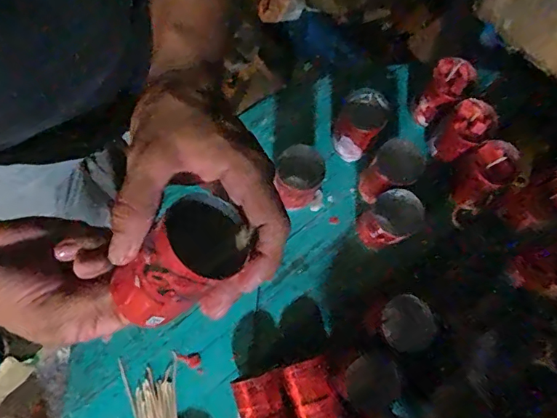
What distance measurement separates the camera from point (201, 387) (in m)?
0.539

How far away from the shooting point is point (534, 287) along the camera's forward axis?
522mm

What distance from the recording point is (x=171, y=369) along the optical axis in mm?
538

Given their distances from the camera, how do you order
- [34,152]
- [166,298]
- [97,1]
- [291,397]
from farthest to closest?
[291,397]
[34,152]
[97,1]
[166,298]

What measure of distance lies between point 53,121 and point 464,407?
49.4cm

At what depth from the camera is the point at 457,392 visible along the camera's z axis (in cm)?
49.4

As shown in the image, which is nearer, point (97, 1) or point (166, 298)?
point (166, 298)

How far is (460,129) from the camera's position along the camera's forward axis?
0.527m

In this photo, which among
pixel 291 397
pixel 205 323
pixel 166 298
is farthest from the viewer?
pixel 205 323

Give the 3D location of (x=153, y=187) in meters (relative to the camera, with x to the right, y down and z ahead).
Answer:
(-0.073, -0.012, 0.273)

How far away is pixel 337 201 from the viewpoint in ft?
1.954

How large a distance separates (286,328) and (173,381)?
0.139m

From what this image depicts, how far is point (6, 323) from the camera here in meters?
0.318

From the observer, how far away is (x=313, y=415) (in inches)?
19.53

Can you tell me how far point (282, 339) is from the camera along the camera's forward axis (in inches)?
21.66

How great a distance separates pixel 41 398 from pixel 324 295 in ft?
3.433

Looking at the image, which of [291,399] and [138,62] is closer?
[138,62]

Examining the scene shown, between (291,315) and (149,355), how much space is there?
0.168 m

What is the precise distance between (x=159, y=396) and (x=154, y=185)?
1.131 ft

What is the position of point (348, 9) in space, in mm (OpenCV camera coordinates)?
(167, -475, 1113)

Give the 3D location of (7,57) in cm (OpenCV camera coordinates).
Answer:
(-23.5, -13.2, 40.2)

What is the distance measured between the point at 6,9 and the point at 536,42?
1.912 ft

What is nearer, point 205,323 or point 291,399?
point 291,399
